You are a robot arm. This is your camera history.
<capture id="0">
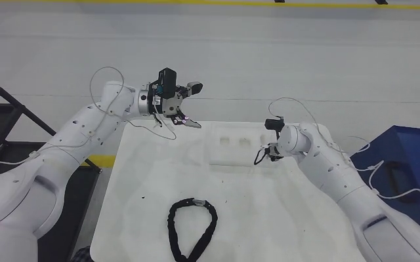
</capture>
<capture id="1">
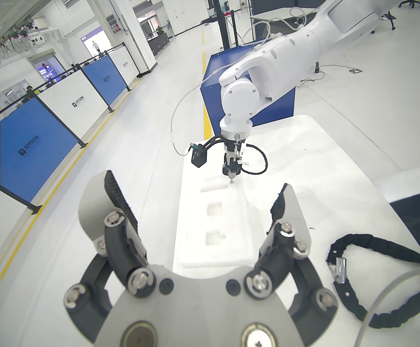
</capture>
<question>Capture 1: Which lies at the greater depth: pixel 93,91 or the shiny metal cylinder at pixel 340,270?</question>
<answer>Pixel 93,91</answer>
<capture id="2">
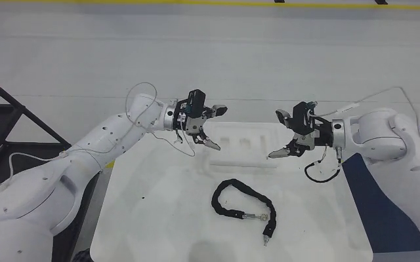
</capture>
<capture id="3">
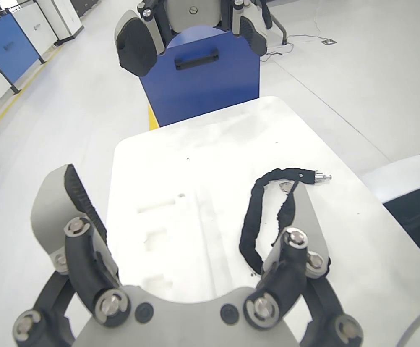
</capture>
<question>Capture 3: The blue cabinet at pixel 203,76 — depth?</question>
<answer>26.6 inches</answer>
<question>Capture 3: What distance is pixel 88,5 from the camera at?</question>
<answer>208.4 inches</answer>
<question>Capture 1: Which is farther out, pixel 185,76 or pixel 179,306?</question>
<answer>Pixel 185,76</answer>
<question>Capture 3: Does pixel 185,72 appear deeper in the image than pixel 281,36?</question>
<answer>No</answer>
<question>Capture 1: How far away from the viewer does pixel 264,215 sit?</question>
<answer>18.0 inches</answer>
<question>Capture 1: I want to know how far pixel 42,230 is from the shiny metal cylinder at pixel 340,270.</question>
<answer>107.0 inches</answer>
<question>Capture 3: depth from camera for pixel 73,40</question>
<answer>179.6 inches</answer>
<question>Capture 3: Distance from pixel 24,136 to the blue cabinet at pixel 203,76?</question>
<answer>101.0 inches</answer>
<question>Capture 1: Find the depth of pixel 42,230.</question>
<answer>70.2 inches</answer>
